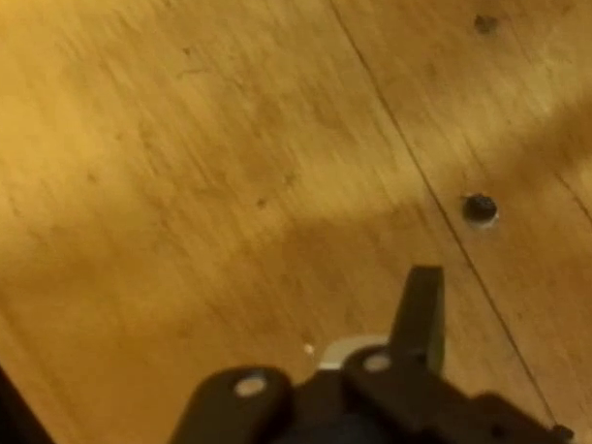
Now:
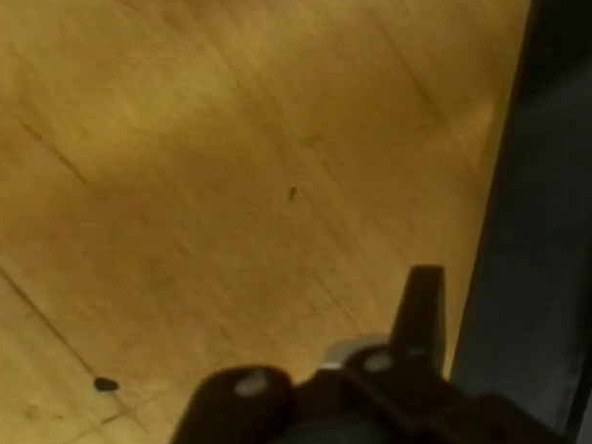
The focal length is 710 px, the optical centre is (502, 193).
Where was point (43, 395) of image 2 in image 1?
hidden
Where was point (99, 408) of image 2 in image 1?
out of view
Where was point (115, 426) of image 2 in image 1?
out of view
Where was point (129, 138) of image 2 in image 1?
out of view
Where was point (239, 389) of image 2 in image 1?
on the gripper
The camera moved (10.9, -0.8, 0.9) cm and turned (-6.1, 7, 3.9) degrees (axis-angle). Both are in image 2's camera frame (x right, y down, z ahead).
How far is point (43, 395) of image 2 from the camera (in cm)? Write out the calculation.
Match in image 1: hidden, so can't triangulate
Depth by eye: about 20.3 cm
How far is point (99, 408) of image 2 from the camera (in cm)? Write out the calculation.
Match in image 1: out of view, so can't triangulate
Depth by eye: about 20.6 cm
